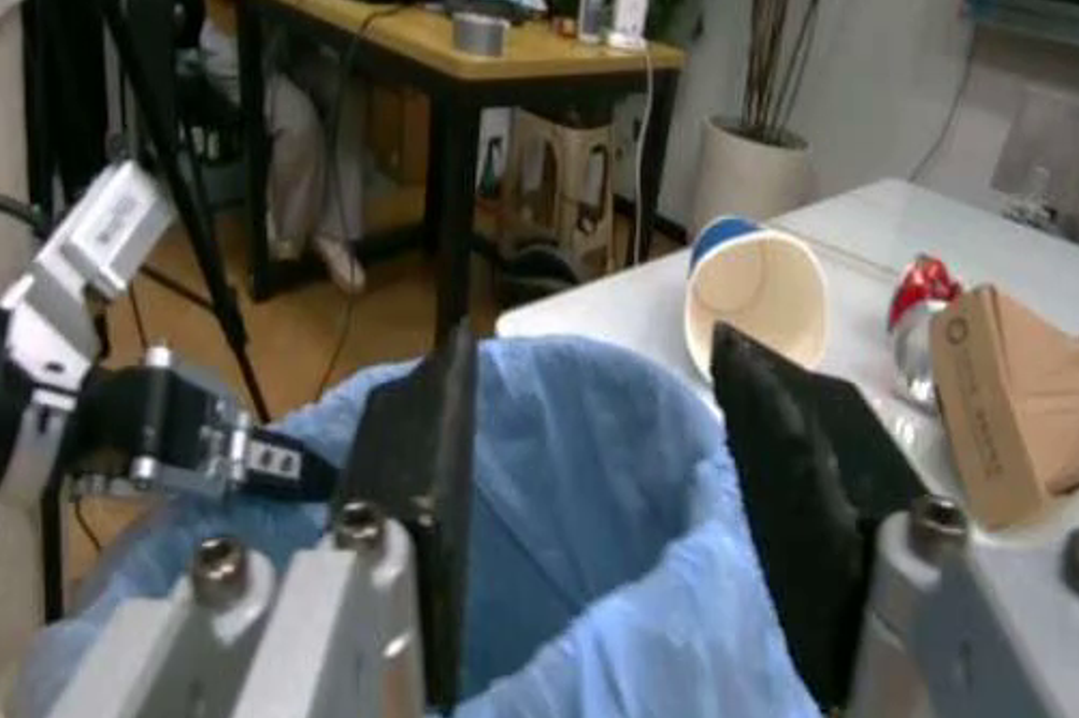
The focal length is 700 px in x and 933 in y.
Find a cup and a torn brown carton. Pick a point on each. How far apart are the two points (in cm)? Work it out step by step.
Cup: pixel (755, 280), depth ≈ 45.3 cm
Torn brown carton: pixel (1047, 409), depth ≈ 36.8 cm
Difference in the image plane ≈ 14.2 cm
Depth difference = 45.3 - 36.8 = 8.5 cm
Straight-line distance = √(difference in the image plane² + depth difference²) = √(14.2² + 8.5²) = 16.5 cm
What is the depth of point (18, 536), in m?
0.83
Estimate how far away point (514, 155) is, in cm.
265.3
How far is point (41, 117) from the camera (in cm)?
74.3
